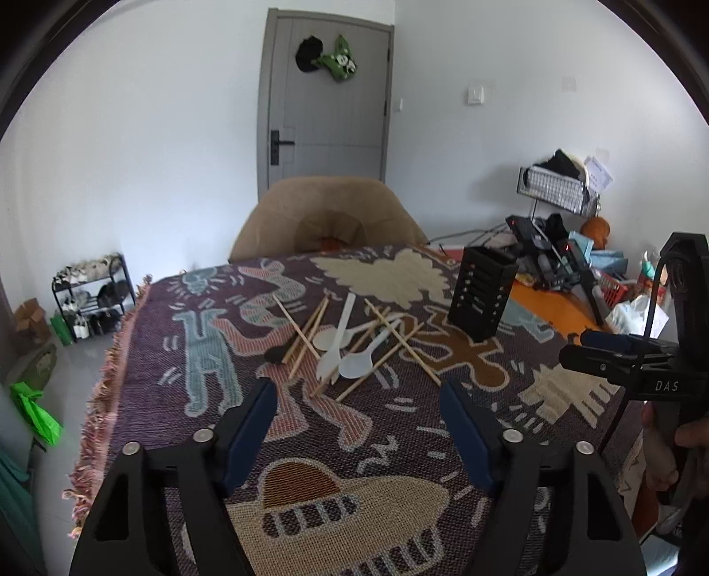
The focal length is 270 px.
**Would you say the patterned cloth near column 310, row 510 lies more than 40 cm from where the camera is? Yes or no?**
no

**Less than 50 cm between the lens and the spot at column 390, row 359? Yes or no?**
yes

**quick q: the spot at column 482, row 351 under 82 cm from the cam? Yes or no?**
yes

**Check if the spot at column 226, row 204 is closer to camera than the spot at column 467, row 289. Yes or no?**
no

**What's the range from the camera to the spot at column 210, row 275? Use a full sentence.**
From where the picture was taken, the spot at column 210, row 275 is about 50.4 cm away.

